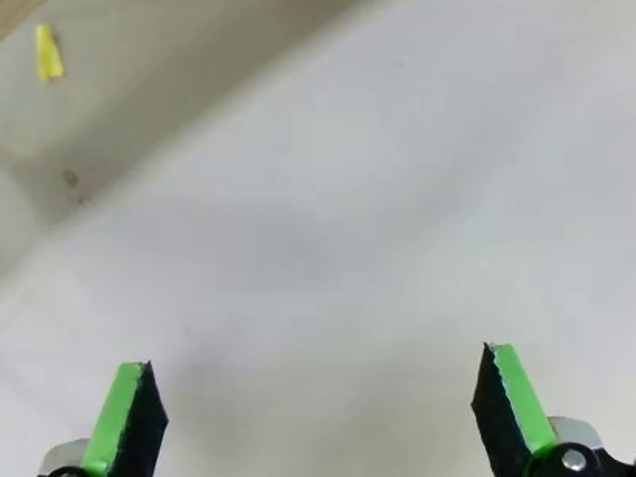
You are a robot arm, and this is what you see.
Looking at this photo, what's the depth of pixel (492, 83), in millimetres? about 233 mm
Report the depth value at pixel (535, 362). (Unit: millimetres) about 226 mm
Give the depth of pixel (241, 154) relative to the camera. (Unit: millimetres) about 242 mm
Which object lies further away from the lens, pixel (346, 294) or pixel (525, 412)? pixel (346, 294)
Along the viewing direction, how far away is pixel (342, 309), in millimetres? about 235 mm
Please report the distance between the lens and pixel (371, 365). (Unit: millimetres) about 233 mm
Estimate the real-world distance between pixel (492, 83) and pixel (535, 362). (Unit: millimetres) about 123 mm
